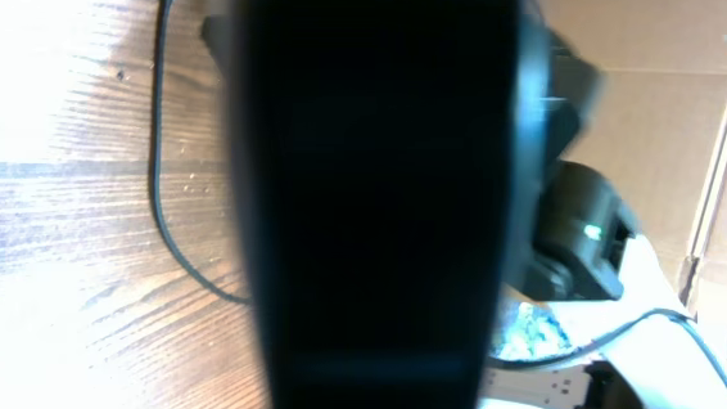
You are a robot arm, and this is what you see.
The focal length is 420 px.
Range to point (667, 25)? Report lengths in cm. 86.3
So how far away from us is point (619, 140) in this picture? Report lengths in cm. 93.8
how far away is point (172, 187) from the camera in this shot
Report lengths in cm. 33.3
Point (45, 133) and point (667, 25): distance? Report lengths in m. 1.091
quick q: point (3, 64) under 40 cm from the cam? yes
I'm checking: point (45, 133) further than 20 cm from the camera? yes
